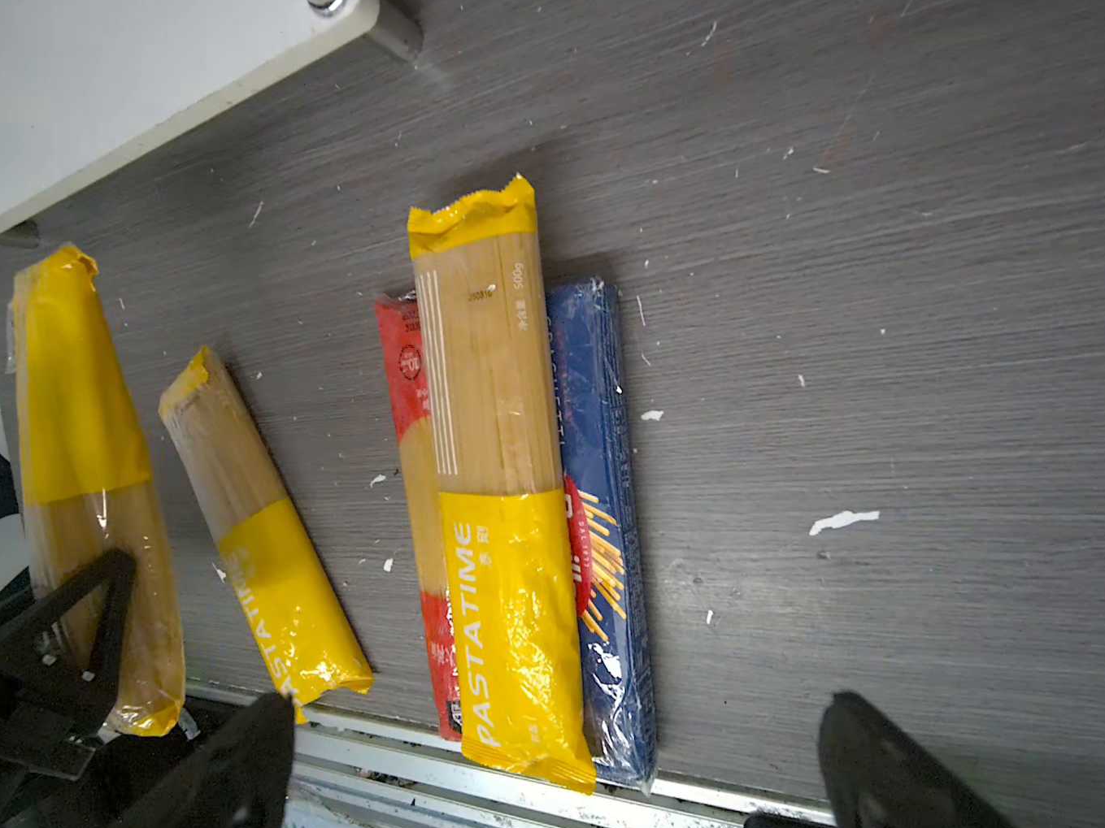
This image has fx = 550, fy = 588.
What's the 3D distance the dark-blue Barilla spaghetti pack at (583, 305) to the yellow PASTATIME bag at (306, 640)? Answer: 13.0 inches
Give an estimate of the overall length of the yellow PASTATIME bag at (306, 640). Answer: 10.5 inches
Would the dark-blue Barilla spaghetti pack make it through a 2 inches-wide passage? Reply YES or NO. Answer: YES
How far does the dark-blue Barilla spaghetti pack extend at its longest? Answer: 10.7 inches
Give me the width of the yellow PASTATIME bag at (306, 640), please. Answer: 2.6 inches
Range to the dark-blue Barilla spaghetti pack? Answer: 11.9 inches
